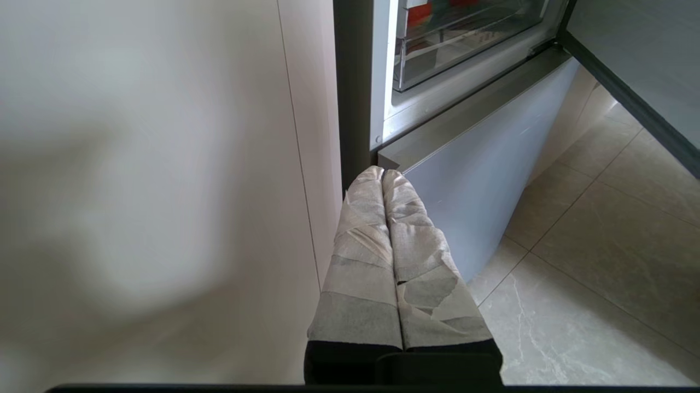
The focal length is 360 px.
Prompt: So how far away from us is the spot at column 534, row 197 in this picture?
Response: 1.498 metres

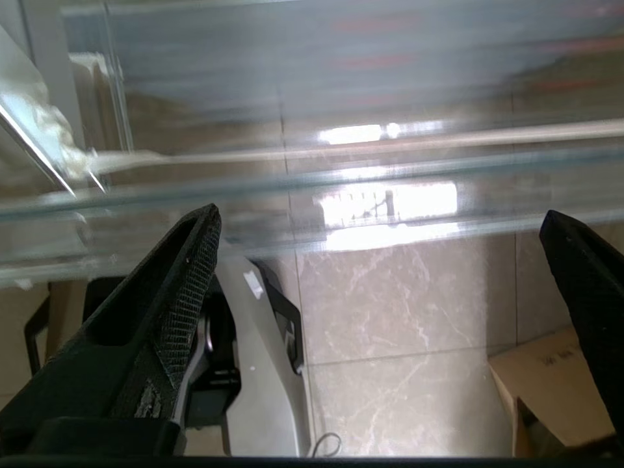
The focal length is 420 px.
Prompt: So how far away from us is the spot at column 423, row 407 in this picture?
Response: 1.178 metres

